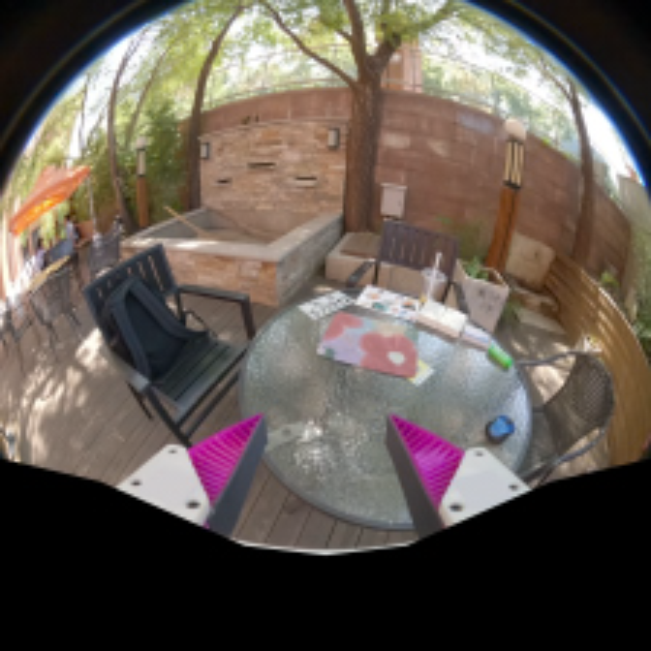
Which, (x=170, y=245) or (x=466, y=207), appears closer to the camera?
(x=170, y=245)

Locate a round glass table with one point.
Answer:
(315, 417)

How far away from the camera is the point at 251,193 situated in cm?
342.4

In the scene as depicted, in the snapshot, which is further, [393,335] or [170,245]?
[170,245]

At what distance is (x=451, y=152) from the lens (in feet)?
8.094

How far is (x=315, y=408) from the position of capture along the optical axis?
1.660ft

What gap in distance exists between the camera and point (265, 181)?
325.8 cm

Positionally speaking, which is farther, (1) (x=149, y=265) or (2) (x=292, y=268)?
(2) (x=292, y=268)

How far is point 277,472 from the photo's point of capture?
38.7 centimetres

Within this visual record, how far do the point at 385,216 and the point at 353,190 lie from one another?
0.618 m

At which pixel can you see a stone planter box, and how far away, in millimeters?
(251, 257), 1920 millimeters

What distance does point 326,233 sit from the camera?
9.285 feet

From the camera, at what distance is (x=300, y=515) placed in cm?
85.0

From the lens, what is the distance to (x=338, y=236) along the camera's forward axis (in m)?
3.269

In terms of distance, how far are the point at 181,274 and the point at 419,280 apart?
7.938 feet

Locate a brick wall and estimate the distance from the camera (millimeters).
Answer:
(437,170), 2686 millimeters

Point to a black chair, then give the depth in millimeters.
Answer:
(193,382), 901 millimeters

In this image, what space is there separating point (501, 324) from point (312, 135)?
127.72 inches

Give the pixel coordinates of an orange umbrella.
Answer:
(45,199)

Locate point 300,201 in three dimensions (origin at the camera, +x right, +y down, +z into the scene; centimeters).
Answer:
(-35.7, -174.8, 332.3)

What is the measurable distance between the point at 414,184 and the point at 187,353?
3.307 meters

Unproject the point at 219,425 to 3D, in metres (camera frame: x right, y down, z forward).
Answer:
(-0.553, 0.525, 1.165)
